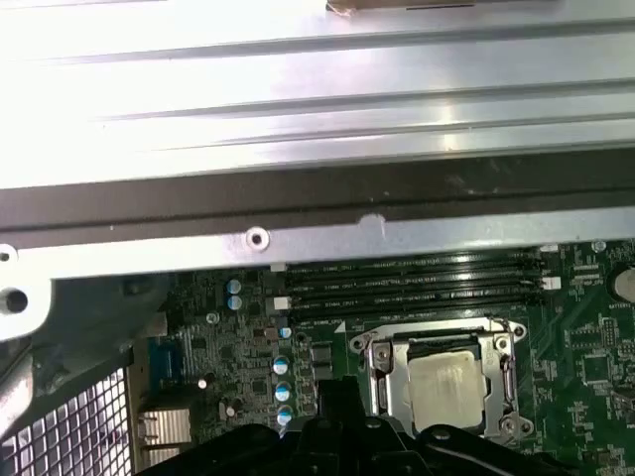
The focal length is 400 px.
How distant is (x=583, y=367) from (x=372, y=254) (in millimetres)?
222

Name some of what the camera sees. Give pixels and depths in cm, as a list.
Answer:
- cpu cover (390, 382): 21.9 cm

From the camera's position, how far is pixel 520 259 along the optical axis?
8.79 inches

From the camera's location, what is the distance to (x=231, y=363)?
0.225 meters

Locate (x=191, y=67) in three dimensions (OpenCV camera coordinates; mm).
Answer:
(-79, -112, 251)

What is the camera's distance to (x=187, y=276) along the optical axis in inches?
8.85

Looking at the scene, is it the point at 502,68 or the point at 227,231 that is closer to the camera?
the point at 227,231

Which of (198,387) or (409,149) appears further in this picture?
(409,149)

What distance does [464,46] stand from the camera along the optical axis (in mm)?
254

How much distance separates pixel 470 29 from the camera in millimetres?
253

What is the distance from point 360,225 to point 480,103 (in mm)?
224

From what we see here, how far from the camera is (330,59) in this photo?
25.3 cm

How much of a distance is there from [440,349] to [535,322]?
6.0 cm

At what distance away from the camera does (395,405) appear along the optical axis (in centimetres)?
21.9

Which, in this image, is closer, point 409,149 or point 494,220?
point 494,220

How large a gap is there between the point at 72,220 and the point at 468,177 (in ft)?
0.256

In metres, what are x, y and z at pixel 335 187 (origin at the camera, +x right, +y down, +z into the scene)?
(0.004, -0.011, 0.077)

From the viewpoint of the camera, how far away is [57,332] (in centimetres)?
10.0
